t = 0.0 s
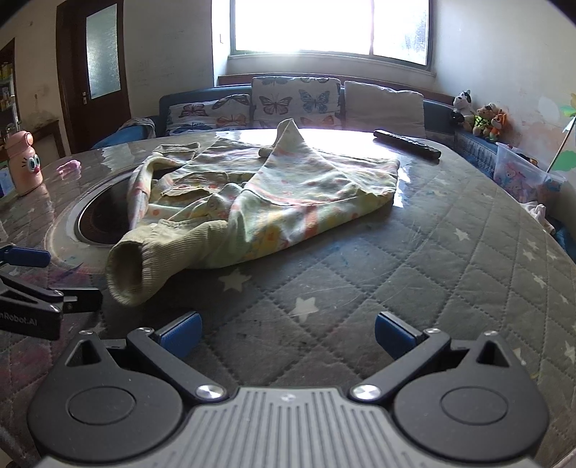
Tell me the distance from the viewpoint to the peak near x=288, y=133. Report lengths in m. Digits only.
0.403
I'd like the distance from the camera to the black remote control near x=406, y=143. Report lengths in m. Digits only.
0.509
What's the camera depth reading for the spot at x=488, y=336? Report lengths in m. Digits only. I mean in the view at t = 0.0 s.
0.069
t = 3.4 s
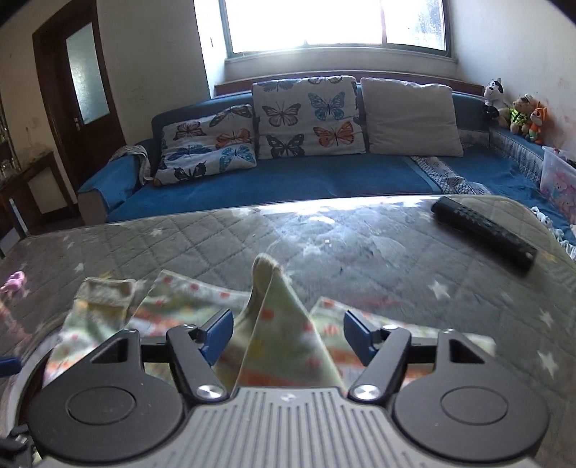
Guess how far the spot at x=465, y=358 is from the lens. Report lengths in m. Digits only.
0.067
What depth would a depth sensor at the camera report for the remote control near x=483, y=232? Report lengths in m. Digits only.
0.269
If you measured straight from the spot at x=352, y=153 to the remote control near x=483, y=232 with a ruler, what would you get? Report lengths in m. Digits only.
1.273
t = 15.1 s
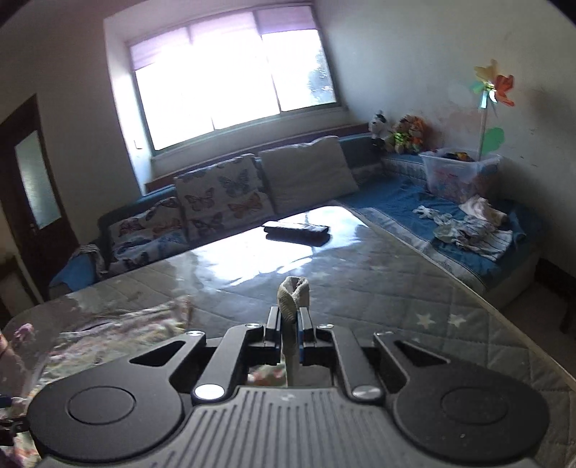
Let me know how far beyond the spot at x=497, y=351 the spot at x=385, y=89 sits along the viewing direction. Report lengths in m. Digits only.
1.622
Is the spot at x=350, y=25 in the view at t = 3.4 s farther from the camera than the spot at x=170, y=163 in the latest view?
No
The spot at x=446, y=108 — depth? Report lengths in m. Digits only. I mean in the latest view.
1.296
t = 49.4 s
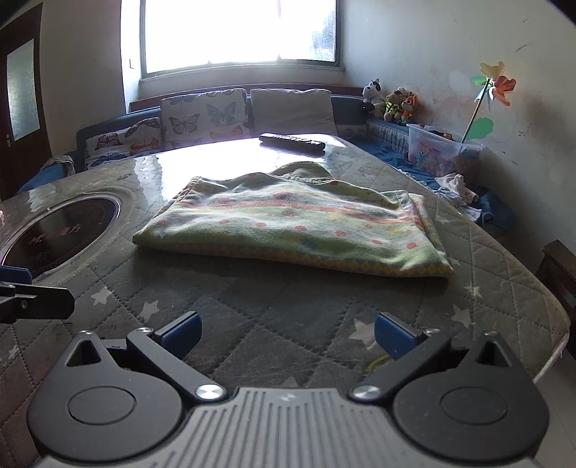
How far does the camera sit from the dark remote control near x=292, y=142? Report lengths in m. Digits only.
0.563
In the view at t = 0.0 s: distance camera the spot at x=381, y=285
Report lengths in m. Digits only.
0.200
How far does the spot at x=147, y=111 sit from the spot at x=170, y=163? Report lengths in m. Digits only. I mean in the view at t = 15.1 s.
0.680
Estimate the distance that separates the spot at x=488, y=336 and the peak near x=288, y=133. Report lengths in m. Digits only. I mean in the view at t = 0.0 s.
0.405
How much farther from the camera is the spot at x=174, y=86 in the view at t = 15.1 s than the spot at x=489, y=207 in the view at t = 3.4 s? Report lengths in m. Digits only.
1.904
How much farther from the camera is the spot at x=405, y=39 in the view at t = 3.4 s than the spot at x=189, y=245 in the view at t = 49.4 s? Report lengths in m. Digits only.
1.473
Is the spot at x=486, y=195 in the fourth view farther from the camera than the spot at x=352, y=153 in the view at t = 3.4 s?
No
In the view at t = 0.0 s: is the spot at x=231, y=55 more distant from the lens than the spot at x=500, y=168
Yes
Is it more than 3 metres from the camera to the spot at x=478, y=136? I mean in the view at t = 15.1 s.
No
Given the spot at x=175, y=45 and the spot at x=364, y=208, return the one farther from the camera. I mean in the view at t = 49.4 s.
spot at x=175, y=45
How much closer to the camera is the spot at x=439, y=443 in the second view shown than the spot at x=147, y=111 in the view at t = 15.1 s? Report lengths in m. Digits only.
2.216
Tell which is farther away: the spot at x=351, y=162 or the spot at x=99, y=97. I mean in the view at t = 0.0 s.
spot at x=99, y=97
